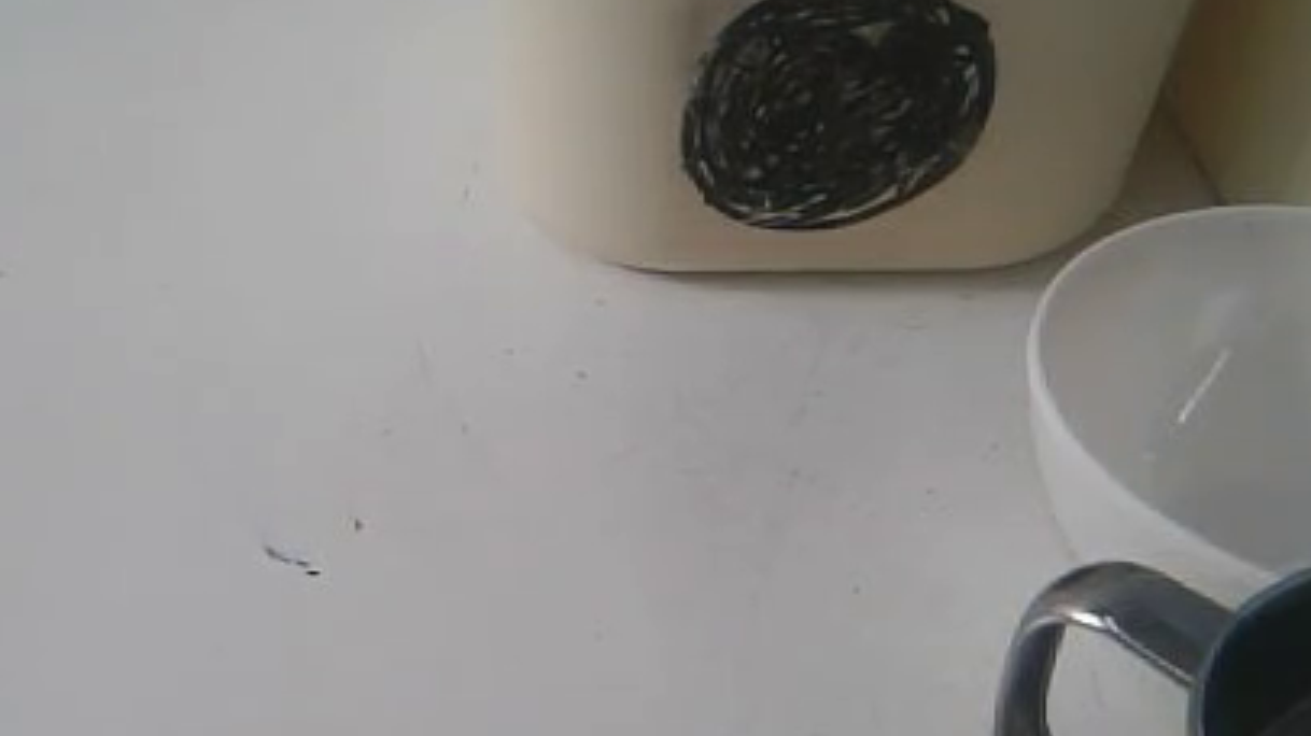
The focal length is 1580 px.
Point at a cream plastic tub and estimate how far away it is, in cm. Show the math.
Position in the image: (805, 43)
Opposite edges: (502, 45), (1170, 45)
Size in pixels = 1170 − 502 = 668 px
Physical size ≈ 14.8 cm
Depth = focal length × physical size / size in pixels = 1580 × 14.8 / 668 = 35.0 cm
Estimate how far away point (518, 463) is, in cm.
34.7
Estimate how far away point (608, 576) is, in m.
0.321
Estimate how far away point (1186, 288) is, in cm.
31.7
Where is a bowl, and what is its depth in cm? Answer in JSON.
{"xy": [1273, 385], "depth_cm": 34.7}
